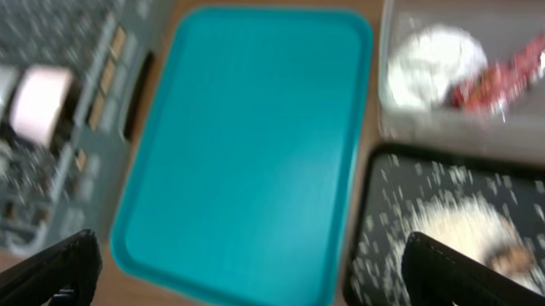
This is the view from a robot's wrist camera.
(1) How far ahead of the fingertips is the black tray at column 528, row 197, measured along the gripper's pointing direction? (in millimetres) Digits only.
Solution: 203
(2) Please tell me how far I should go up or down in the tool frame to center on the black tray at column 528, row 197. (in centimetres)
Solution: down by 12.9
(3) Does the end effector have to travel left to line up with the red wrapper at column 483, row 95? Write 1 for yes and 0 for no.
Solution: 0
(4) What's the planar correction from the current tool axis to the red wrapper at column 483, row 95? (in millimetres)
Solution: right by 265, then down by 39
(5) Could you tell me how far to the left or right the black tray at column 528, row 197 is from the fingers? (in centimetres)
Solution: right by 29.4
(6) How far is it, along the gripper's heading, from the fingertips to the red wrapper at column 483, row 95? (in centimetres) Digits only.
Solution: 27.4
